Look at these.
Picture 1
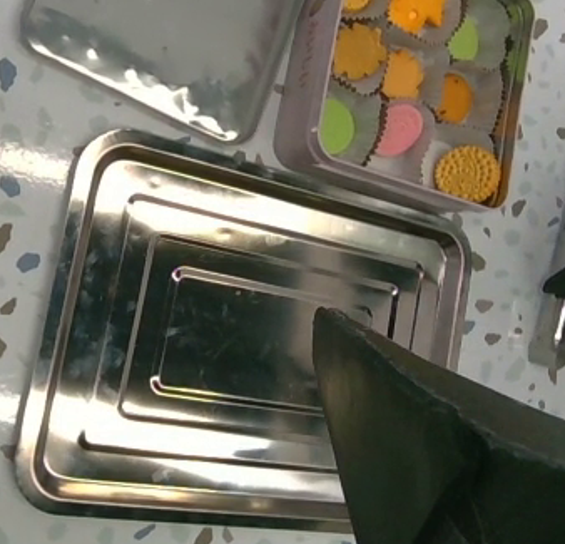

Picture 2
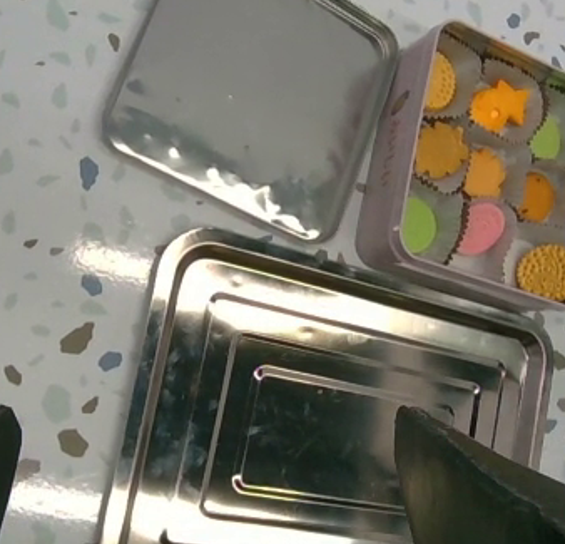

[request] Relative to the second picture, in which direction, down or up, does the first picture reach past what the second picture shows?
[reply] down
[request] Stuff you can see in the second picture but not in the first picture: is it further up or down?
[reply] up
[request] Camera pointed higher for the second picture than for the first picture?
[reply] yes
